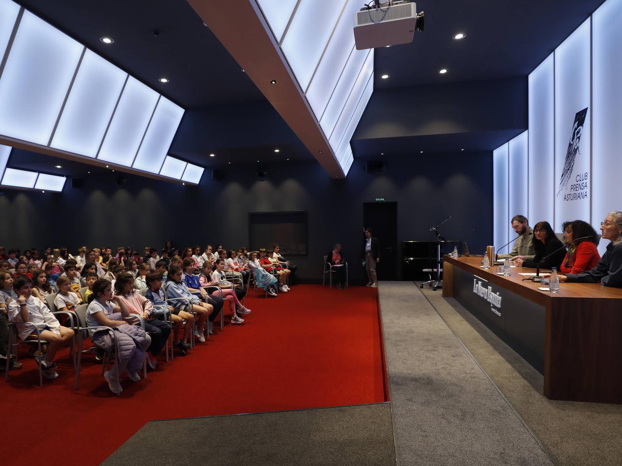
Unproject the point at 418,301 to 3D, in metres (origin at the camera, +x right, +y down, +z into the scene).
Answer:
(1.88, 1.23, 7.21)

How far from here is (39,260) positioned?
29.3 feet

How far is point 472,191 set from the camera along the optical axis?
1132cm

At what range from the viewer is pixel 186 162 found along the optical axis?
11.5m

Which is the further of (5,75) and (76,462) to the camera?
(5,75)

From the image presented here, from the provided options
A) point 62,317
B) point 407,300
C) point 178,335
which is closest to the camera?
point 62,317

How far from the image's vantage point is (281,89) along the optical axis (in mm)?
4765

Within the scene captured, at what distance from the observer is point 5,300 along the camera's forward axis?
4254 millimetres

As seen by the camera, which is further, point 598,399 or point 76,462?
point 598,399

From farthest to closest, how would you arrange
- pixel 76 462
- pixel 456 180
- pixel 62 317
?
pixel 456 180, pixel 62 317, pixel 76 462

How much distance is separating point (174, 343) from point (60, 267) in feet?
11.5

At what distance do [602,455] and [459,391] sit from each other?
934 millimetres

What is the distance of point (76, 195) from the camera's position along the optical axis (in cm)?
1308

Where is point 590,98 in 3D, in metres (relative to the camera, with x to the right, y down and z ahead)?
(4.15, -2.02, 6.42)

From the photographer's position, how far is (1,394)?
3456 millimetres

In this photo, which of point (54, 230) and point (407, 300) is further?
point (54, 230)

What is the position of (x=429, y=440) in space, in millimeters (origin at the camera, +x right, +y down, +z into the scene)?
(672, 1208, 2311)

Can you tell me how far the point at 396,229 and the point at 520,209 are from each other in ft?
10.7

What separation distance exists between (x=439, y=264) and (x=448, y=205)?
8.01 feet

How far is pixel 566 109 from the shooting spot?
282 inches

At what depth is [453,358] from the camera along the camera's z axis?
3861 millimetres

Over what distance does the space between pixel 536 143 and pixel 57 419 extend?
9.26 metres

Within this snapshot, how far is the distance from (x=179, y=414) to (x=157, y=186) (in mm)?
10708
